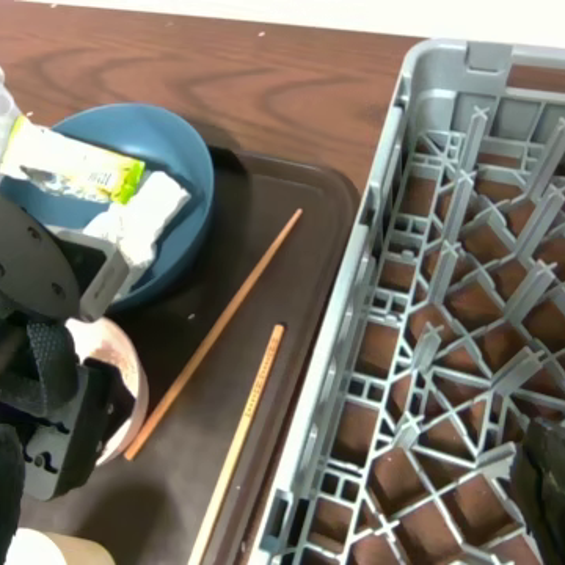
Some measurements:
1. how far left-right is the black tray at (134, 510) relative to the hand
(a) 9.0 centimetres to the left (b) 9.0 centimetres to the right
a
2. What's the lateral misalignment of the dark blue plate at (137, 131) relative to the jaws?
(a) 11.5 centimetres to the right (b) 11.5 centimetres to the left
b
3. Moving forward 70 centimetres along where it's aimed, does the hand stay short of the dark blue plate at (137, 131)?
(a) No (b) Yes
a
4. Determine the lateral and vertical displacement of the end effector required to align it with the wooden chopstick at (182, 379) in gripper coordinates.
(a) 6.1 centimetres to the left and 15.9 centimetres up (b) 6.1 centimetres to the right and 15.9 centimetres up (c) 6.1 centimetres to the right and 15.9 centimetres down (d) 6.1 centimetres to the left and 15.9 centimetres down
d
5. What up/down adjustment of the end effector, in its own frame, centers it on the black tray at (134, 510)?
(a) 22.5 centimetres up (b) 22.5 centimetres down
b
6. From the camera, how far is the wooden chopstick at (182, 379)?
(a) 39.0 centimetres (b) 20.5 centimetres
a
